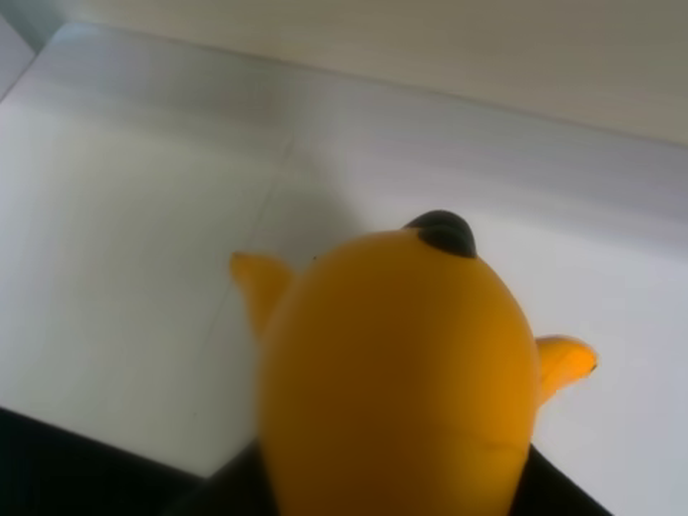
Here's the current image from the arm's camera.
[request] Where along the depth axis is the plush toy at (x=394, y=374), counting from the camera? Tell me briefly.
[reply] It's 72 mm away.
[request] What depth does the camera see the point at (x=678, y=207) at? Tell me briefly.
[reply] Its depth is about 205 mm.
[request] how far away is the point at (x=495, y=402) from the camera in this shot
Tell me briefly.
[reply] Around 75 mm.
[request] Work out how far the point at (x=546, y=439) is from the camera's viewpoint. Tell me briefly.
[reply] 167 mm from the camera.
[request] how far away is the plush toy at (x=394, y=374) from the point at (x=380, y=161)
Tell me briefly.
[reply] The distance is about 167 mm.
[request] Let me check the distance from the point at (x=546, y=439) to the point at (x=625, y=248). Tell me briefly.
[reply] Around 92 mm, point to point.
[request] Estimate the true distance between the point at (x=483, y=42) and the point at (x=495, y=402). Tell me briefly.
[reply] They're about 186 mm apart.
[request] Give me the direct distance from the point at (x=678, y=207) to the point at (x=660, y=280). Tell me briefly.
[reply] ~41 mm
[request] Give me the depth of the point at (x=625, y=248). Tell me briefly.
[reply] I'd say 198 mm.
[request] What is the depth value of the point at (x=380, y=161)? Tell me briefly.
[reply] Somewhere near 225 mm.
